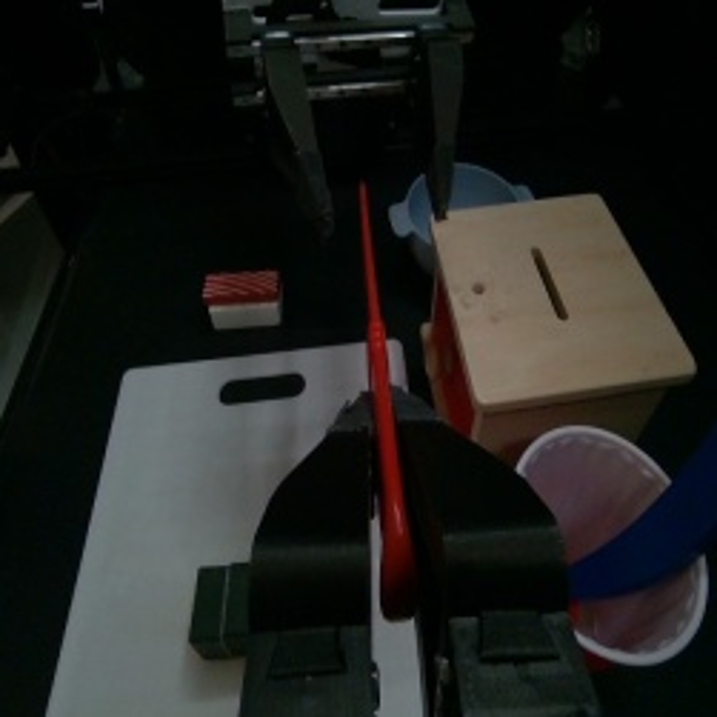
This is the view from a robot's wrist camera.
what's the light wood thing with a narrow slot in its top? a wooden box
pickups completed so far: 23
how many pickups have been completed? 23 pickups
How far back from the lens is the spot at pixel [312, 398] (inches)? Depth: 15.8 inches.
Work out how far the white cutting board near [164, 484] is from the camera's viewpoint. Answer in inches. I'd say 14.2 inches.
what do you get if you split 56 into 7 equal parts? each part would be 8.
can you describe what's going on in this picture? a dark gripper is holding a thin red utensil over a black surface, with a second gripper visible at the far side. around it are a pale board with a handle slot, a wooden box, a bluish bowl, a white-rimmed container and a couple of small blocks. the lighting is pretty dim.
